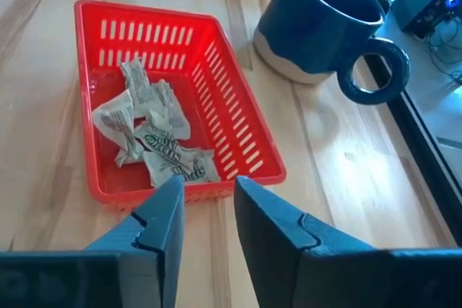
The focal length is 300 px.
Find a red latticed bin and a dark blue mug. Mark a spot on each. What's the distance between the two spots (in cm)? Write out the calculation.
Red latticed bin: pixel (177, 40), depth ≈ 25.0 cm
Dark blue mug: pixel (322, 19), depth ≈ 26.8 cm
Difference across the image ≈ 13.3 cm
Depth difference = 26.8 - 25.0 = 1.8 cm
Total distance = √(difference across the image² + depth difference²) = √(13.3² + 1.8²) = 13.4 cm
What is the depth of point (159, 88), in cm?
24.4
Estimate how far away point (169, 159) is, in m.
0.209
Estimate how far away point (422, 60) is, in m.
2.470
